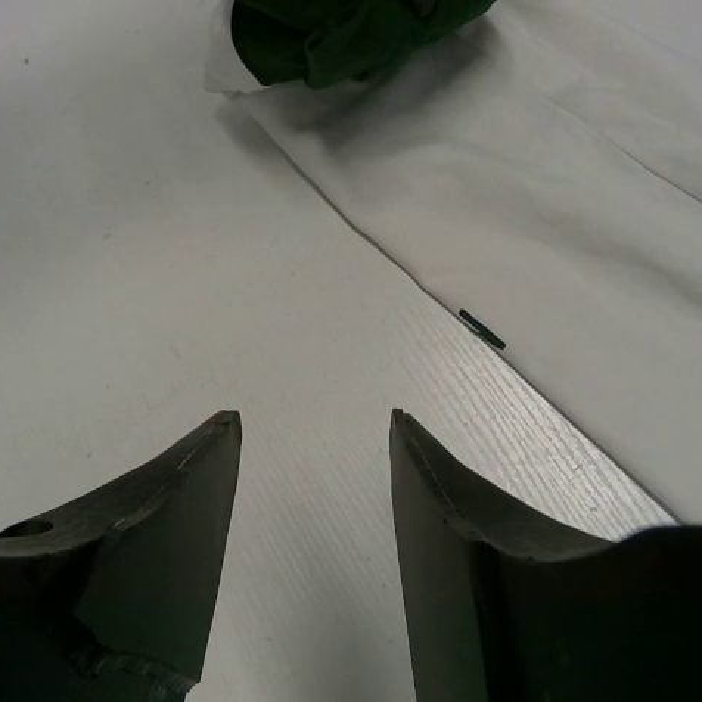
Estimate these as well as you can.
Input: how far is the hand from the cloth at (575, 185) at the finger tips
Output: 8.9 inches
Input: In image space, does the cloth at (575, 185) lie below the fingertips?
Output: no
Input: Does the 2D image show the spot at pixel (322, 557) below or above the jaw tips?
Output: below
